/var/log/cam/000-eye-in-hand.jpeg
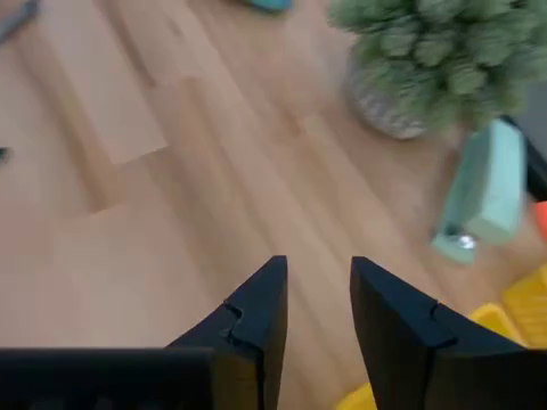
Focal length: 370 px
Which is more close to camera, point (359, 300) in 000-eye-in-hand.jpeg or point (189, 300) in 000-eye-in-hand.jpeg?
Point (359, 300) in 000-eye-in-hand.jpeg
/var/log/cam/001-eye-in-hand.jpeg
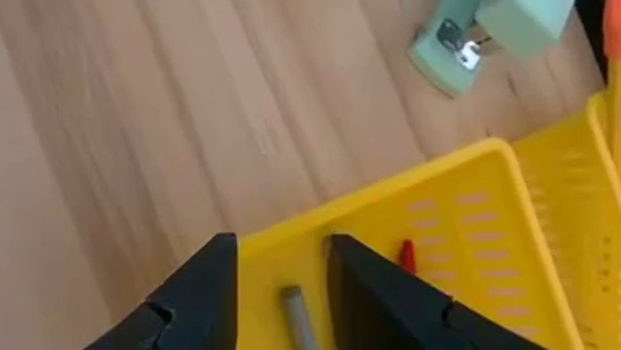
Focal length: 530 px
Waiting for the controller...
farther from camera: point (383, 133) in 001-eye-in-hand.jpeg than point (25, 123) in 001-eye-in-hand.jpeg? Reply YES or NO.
YES
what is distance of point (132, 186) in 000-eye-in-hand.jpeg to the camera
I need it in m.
About 0.251 meters
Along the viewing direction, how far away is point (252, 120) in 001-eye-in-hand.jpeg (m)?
About 0.204 meters
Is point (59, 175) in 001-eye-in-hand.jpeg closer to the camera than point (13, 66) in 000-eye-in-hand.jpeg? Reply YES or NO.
YES
